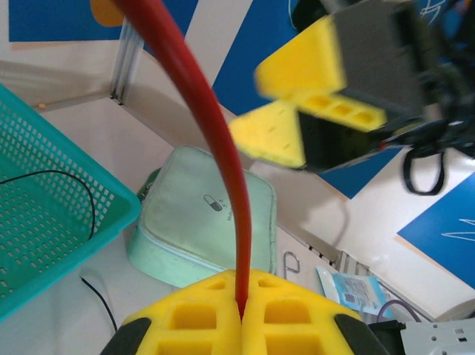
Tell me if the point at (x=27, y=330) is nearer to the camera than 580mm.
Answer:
Yes.
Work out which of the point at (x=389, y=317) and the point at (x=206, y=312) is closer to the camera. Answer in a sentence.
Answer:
The point at (x=206, y=312) is nearer the lens.
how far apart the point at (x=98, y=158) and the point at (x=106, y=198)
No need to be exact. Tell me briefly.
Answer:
About 187mm, straight-line.
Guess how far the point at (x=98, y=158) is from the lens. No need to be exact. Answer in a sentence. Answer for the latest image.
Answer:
That's 570mm.
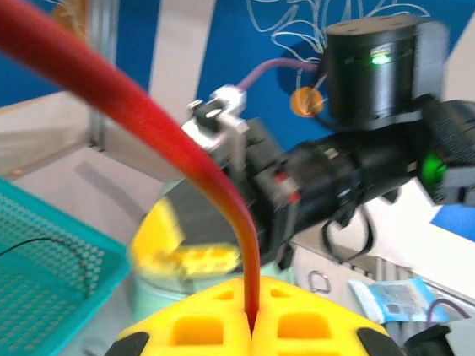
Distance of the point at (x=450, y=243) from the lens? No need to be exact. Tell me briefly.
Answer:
Close to 644mm.
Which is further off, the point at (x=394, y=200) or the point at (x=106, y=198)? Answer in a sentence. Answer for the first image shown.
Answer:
The point at (x=394, y=200) sits farther back.
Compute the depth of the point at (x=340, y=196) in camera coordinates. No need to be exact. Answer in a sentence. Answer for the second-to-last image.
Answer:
The depth is 669mm.
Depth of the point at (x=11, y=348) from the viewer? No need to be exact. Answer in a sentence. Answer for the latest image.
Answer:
The point at (x=11, y=348) sits about 401mm away.
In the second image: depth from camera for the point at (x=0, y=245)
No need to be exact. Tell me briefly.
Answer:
Roughly 496mm.
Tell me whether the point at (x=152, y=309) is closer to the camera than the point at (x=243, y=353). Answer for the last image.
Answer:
No.
